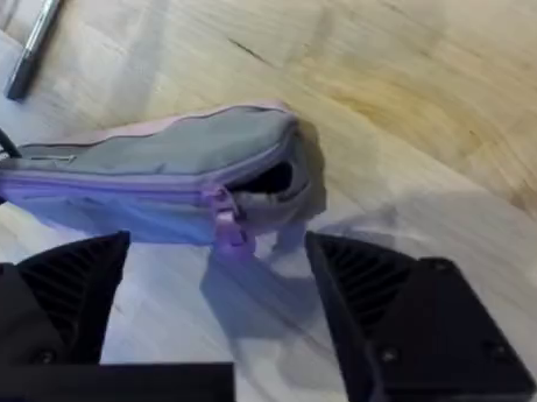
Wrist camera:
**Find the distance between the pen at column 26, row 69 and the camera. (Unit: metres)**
Looks like 0.358 metres.

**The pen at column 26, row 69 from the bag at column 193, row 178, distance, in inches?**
My estimate is 9.4 inches.

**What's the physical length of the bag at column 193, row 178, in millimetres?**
I'd say 161 millimetres.

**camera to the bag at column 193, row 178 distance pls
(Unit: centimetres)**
It's 20.1 centimetres away.

